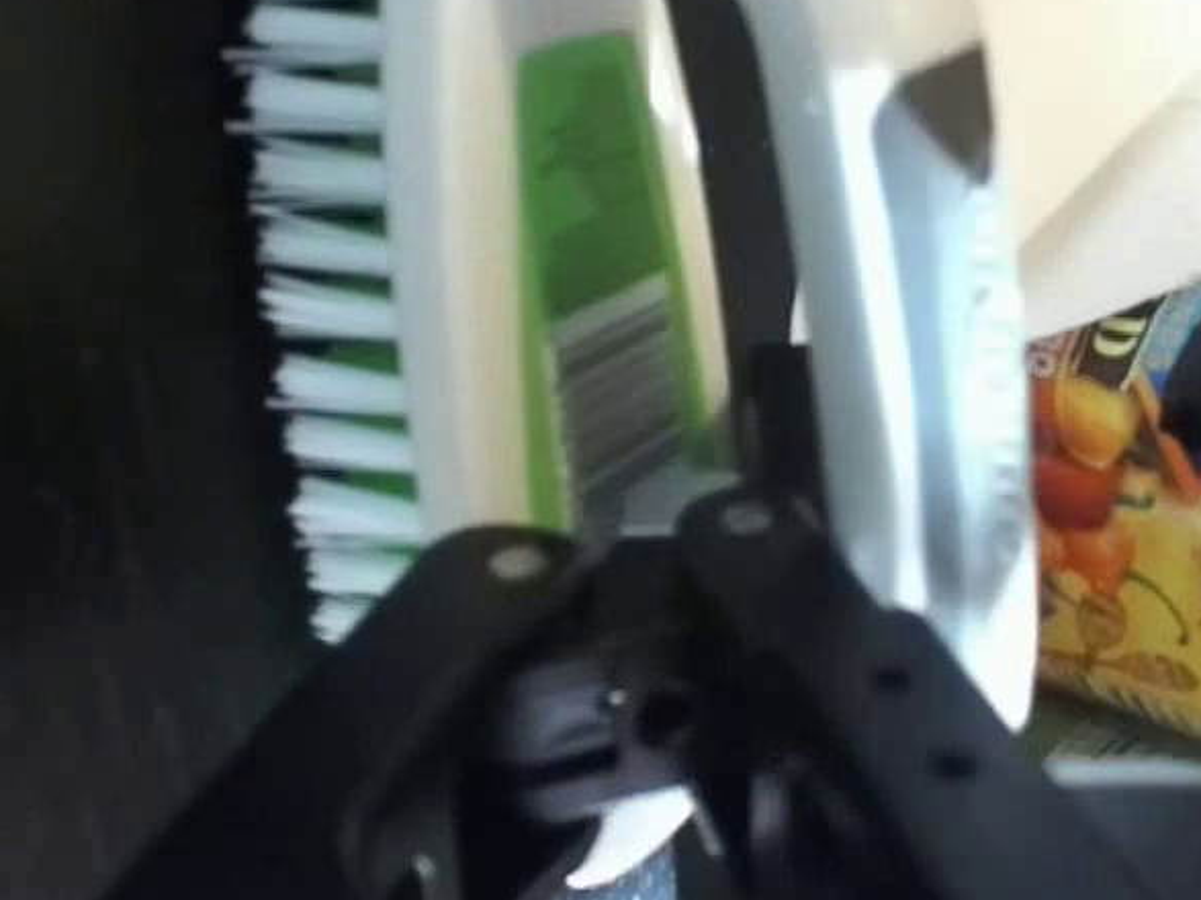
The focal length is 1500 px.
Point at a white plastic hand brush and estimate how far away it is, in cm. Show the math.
Pixel: (477, 195)
Edge pixels: (261, 258), (999, 218)
Span in the image = sqrt((999 - 261)^2 + (258 - 218)^2) = 739 px
Physical span: about 7.0 cm
Depth = focal length * physical span / span in the image = 1500 * 7.0 / 739 = 14.2 cm
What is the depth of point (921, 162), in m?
0.128
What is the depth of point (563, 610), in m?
0.114
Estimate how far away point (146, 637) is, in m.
0.142
